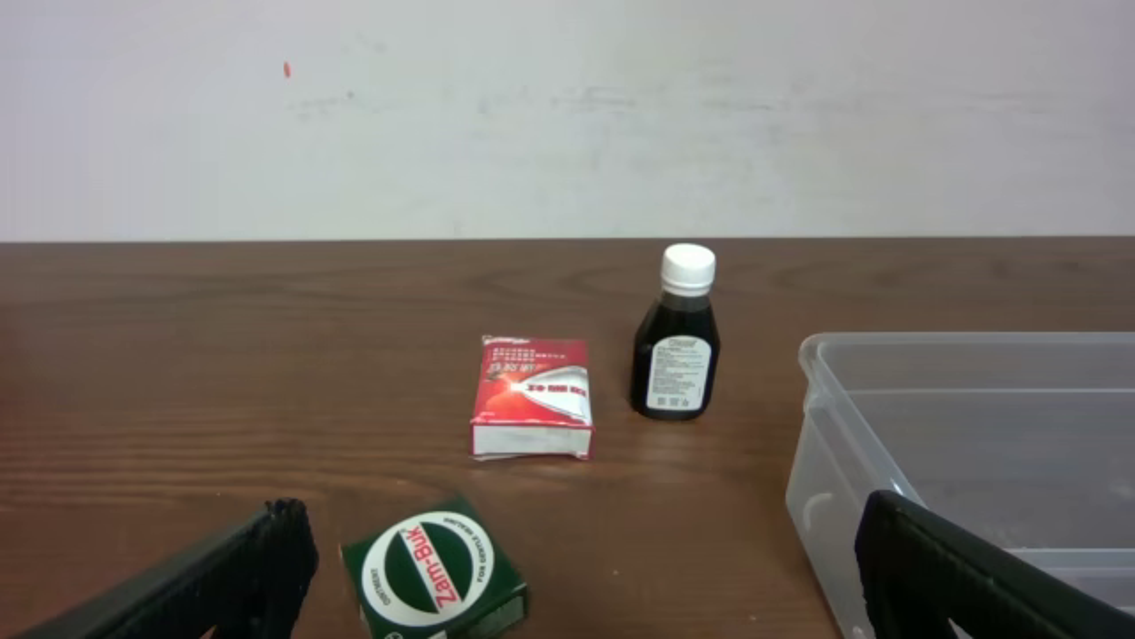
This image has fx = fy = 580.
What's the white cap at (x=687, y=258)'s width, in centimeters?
I'd say 2.9 centimeters.
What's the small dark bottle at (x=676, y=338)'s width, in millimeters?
Approximately 48 millimeters.
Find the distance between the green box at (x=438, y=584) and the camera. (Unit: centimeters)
24.0 centimeters from the camera.
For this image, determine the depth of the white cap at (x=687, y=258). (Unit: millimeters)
Somewhere near 327 millimeters.
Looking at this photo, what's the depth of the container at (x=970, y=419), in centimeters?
Roughly 29.7 centimeters.
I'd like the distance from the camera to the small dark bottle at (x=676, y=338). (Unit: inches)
The small dark bottle at (x=676, y=338) sits about 13.4 inches away.
